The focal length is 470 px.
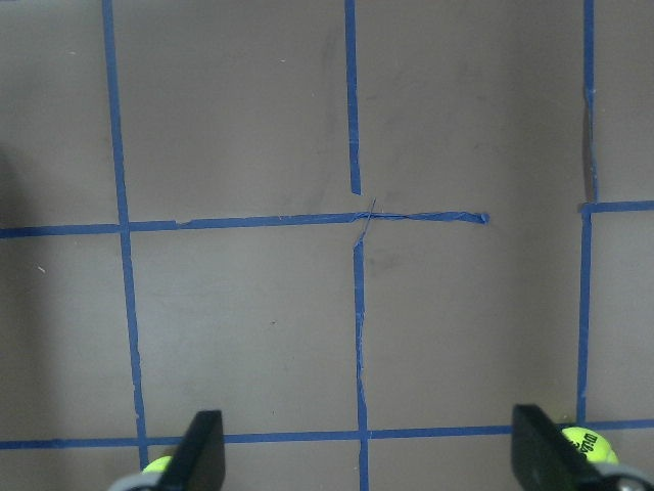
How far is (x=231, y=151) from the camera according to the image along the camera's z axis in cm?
48.7

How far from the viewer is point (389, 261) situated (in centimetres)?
49.8

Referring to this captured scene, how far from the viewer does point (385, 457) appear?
1.718ft

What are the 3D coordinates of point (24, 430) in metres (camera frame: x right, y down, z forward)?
(-0.339, 0.204, 0.525)

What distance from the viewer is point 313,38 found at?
0.472m

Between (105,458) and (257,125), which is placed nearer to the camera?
(257,125)

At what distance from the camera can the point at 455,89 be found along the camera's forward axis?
1.563ft

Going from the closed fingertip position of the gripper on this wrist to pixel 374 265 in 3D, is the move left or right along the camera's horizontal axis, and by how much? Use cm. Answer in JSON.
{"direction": "right", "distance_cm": 3.6}

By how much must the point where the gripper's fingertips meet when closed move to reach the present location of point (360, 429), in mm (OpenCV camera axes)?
(23, 141, 360)

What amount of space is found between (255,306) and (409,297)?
163 millimetres

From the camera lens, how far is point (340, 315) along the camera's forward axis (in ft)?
1.658

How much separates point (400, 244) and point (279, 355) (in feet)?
0.574

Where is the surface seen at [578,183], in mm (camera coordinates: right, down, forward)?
(257, -65, 486)

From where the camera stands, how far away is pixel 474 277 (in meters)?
0.499

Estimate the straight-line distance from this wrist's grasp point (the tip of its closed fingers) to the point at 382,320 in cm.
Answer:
34.9

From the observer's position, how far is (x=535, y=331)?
505 millimetres

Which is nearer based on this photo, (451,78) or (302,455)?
(451,78)

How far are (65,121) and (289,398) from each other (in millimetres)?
372

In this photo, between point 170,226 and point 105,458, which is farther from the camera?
point 105,458

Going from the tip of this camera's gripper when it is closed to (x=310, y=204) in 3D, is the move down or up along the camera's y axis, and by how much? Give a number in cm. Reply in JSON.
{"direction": "up", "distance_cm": 10.3}

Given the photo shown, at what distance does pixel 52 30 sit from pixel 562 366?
2.078 feet

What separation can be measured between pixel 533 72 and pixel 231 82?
0.995 ft

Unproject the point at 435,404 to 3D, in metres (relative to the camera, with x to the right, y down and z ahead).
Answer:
(0.117, 0.171, 0.516)

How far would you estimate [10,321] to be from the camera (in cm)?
51.0

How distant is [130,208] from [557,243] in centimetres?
44.6
